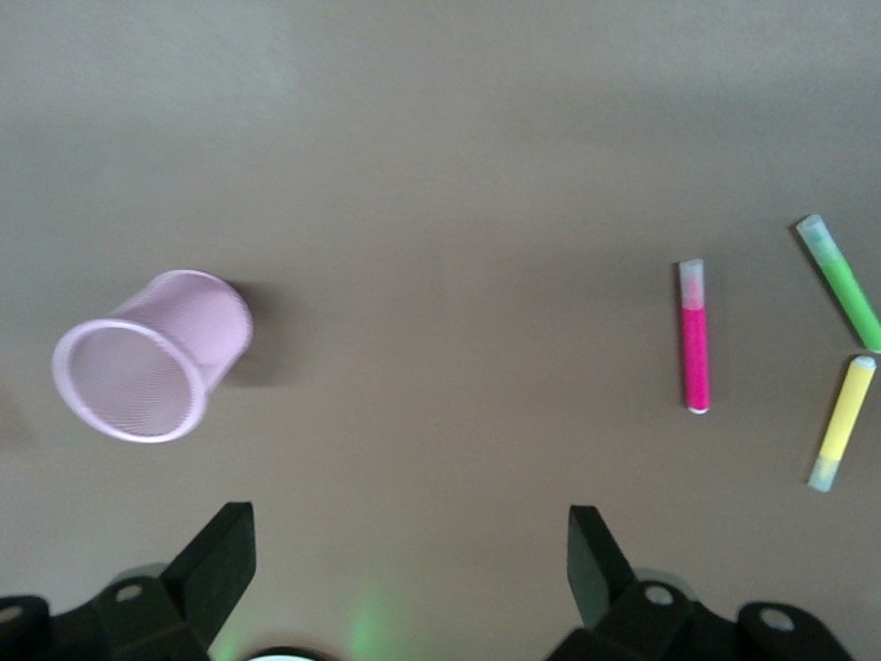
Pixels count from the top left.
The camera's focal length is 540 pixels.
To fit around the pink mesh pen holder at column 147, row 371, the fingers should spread 3 inches.
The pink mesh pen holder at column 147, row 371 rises 4 inches from the work surface.
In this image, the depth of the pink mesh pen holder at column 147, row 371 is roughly 16 inches.
